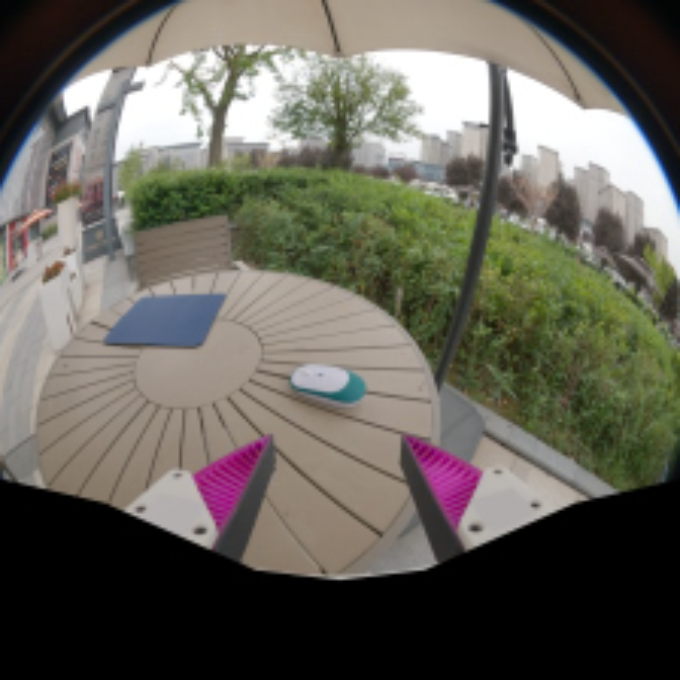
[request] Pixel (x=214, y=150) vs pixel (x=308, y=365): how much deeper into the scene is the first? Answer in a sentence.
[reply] My estimate is 313.7 centimeters.
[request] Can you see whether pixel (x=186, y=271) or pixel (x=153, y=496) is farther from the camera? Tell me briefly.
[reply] Looks like pixel (x=186, y=271).
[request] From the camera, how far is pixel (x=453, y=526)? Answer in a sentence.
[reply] I'd estimate 6.6 centimeters.
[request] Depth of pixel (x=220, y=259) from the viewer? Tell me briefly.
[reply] About 110.1 centimeters.
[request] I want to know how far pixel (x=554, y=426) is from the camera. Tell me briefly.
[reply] 109.4 centimeters.
